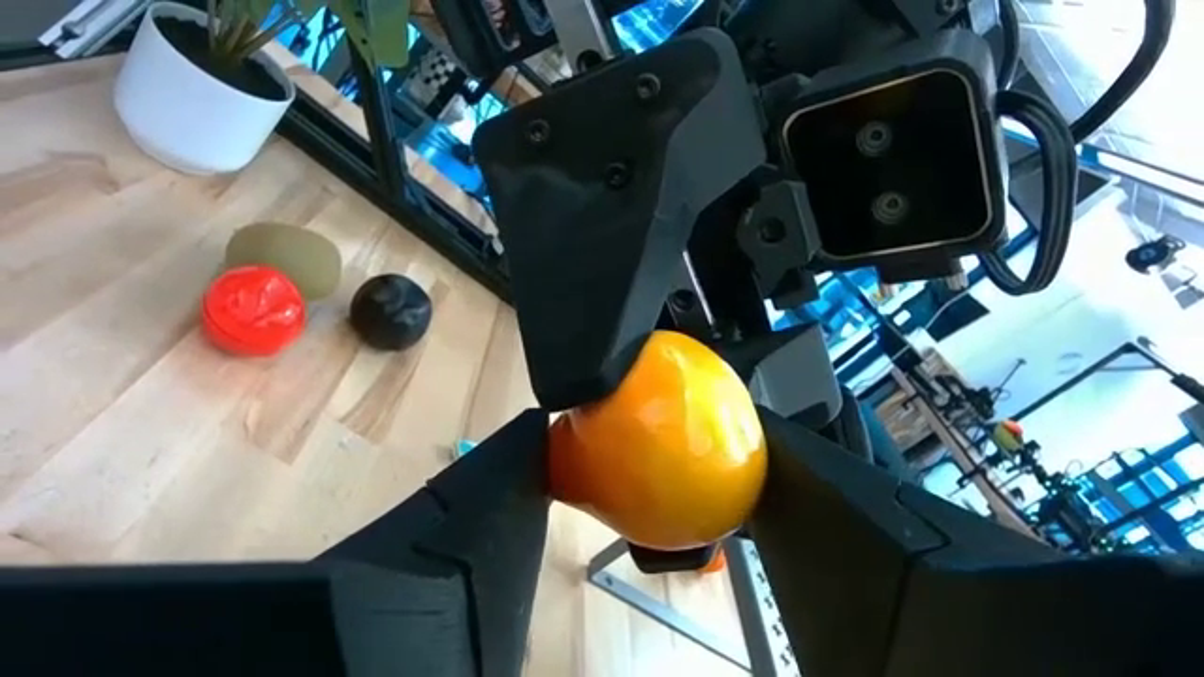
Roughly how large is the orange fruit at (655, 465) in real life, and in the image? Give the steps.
Real size ≈ 2.7 cm
Edges: (598, 517), (744, 386)
Size in the image = √((744 - 598)² + (517 - 386)²) = 196 px
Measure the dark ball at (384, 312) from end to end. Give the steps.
Real size ≈ 5.7 cm
Edges: (350, 312), (431, 312)
Size in the image = 431 - 350 = 81 px
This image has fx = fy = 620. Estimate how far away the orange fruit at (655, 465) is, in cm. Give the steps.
Depth = focal length · real size / size in the image = 620 · 2.7 / 196 = 8.5 cm
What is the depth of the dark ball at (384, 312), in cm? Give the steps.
Depth = focal length · real size / size in the image = 620 · 5.7 / 81 = 43.6 cm
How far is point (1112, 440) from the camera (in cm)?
352.6
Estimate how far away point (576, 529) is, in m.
0.48
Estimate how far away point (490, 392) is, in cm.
52.9
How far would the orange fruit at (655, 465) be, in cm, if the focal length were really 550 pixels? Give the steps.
Depth = focal length · real size / size in the image = 550 · 2.7 / 196 = 7.6 cm
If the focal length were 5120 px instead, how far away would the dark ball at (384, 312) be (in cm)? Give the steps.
Depth = focal length · real size / size in the image = 5120 · 5.7 / 81 = 360.3 cm
